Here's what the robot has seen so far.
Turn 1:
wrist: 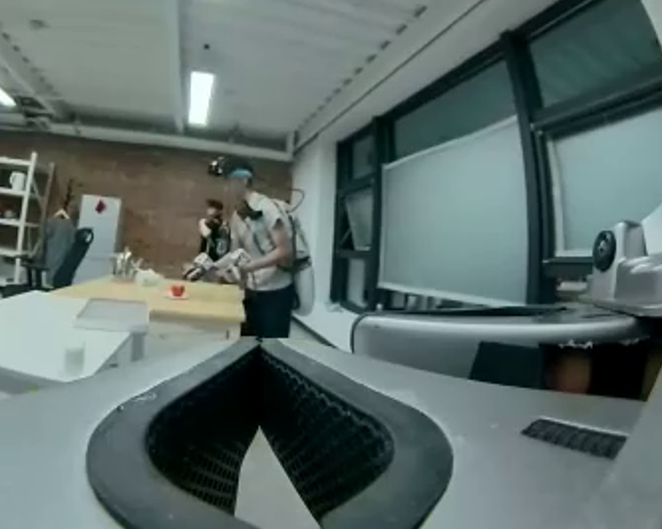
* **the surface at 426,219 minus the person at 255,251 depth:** 2.6 ft.
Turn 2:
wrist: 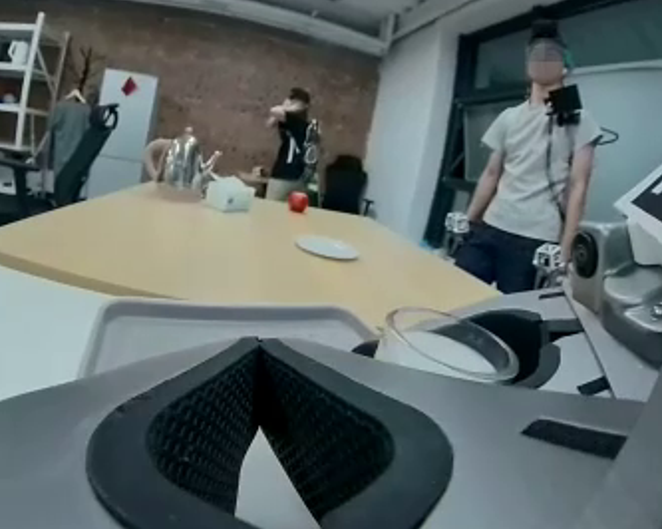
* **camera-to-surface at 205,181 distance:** 2.9 ft.
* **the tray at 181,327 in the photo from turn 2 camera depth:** 0.8 ft.
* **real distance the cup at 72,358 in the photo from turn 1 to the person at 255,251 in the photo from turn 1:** 4.6 ft.
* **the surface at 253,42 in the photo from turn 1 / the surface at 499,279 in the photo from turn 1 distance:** 8.8 ft.
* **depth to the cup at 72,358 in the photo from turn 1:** 1.8 ft.
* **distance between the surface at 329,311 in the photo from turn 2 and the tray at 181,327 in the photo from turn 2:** 0.5 ft.
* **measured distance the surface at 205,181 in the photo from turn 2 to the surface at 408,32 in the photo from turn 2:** 10.1 ft.
